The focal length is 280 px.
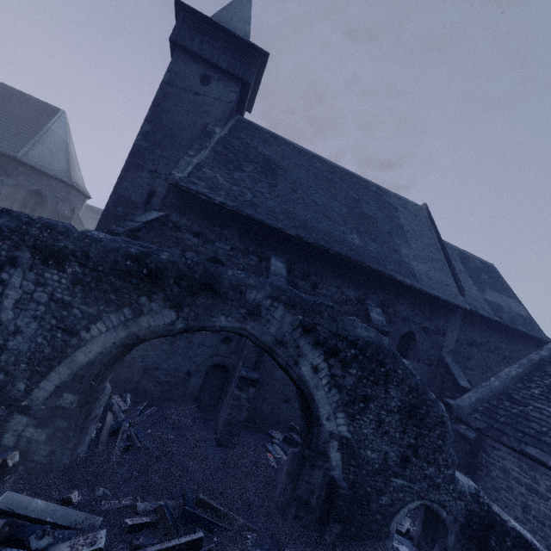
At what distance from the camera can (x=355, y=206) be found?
13742mm

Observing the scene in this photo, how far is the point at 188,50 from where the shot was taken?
39.8 ft

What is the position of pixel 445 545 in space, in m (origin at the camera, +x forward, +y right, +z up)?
(6.19, 3.82, -6.06)

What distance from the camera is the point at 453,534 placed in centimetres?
619

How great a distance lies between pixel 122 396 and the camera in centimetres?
883

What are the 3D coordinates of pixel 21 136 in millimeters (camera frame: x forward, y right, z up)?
(16141, -14854, 8146)

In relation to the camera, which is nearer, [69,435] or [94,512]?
[94,512]

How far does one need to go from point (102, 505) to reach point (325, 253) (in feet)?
30.3

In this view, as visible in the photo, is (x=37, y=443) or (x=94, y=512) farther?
(x=37, y=443)

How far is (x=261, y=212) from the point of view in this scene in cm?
1023

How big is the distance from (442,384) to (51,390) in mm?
13016

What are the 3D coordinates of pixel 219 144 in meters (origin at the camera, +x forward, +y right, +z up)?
(12.01, -2.42, 5.72)

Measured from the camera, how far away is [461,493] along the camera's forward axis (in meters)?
6.36

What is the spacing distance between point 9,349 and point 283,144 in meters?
13.8

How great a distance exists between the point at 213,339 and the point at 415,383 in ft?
20.8

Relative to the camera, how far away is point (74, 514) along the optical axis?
419 cm

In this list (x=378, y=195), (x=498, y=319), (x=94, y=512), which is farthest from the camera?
(x=378, y=195)

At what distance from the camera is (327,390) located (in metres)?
5.90

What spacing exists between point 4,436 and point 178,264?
165 inches

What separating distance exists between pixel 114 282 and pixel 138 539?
13.8 ft

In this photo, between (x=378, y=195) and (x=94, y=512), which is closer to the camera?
(x=94, y=512)

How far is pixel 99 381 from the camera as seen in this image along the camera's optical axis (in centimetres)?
524

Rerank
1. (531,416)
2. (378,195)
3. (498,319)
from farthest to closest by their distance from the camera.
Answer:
1. (378,195)
2. (498,319)
3. (531,416)
